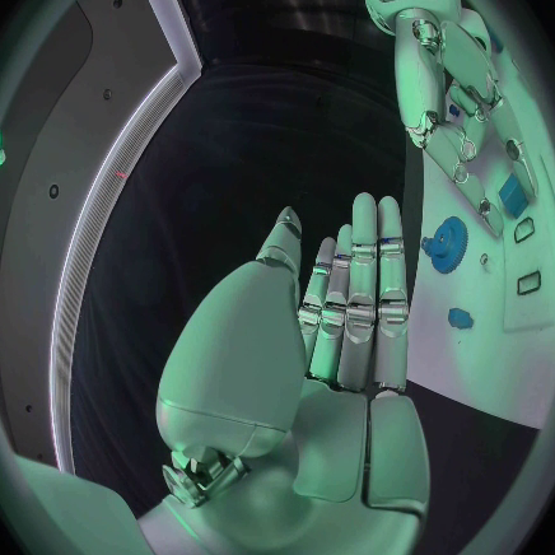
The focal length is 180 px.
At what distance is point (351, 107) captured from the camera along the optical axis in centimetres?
60.5

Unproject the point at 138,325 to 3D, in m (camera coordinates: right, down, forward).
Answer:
(-0.634, 0.175, 0.618)

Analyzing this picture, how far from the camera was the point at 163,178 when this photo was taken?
0.73 metres

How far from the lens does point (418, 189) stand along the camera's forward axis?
26.0 cm

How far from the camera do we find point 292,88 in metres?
0.68

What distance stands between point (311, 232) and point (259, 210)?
19.7 cm

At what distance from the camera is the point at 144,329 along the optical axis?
2.003ft

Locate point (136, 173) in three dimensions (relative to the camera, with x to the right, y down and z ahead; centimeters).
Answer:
(-91.2, -54.0, 81.2)

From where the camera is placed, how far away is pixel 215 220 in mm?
626

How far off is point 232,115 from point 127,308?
0.94 m

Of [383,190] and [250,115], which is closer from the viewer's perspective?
[383,190]

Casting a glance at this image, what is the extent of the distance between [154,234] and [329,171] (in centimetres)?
79.1

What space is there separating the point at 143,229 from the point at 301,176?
78.4 cm

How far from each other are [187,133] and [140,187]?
38.0cm

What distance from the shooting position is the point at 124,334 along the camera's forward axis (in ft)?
2.05

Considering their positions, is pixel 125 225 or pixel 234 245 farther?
pixel 125 225

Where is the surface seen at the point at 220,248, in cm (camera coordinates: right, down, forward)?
(-20.6, -8.4, 60.4)

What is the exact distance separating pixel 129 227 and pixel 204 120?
25.19 inches

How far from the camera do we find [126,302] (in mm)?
651

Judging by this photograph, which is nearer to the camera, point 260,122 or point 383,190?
point 383,190

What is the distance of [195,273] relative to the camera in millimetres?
608
